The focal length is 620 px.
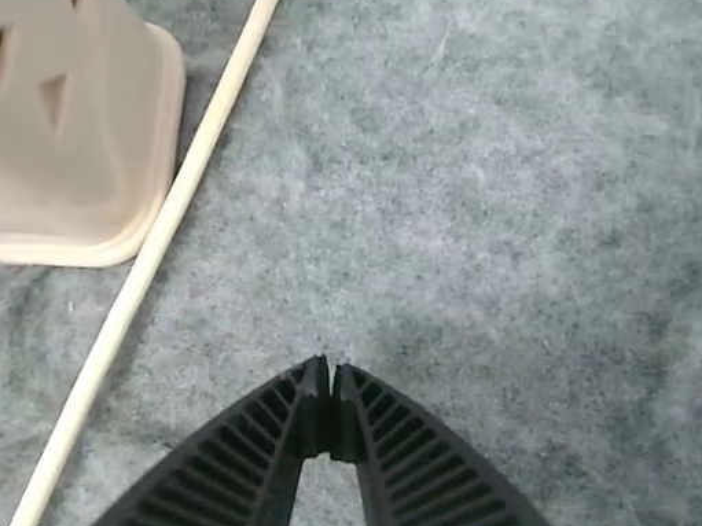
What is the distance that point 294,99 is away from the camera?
6.78 inches

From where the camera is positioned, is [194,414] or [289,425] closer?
[289,425]

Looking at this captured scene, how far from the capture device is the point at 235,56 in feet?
0.581

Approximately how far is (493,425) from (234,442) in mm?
62

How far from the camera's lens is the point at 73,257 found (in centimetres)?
16.5

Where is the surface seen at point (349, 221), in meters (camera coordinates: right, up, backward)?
(0.000, 0.011, -0.159)

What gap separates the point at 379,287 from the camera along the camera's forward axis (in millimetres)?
153

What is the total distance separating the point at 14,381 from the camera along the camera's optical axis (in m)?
0.167

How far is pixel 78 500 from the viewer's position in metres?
0.154

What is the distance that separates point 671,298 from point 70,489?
0.493ft

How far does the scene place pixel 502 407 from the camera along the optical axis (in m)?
0.139

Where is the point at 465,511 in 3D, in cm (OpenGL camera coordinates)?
(1.6, -3.6, -8.8)

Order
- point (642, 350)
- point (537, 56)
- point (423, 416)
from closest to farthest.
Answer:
point (423, 416), point (642, 350), point (537, 56)

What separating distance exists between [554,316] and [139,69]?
0.394 feet

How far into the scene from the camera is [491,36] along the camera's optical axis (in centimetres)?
16.5

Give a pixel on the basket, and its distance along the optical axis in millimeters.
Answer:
(48, 154), 133 millimeters

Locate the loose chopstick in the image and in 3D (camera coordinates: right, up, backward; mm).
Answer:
(133, 284), at (-56, -6, -164)

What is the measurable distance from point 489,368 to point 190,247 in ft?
0.275

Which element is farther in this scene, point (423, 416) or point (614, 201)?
point (614, 201)
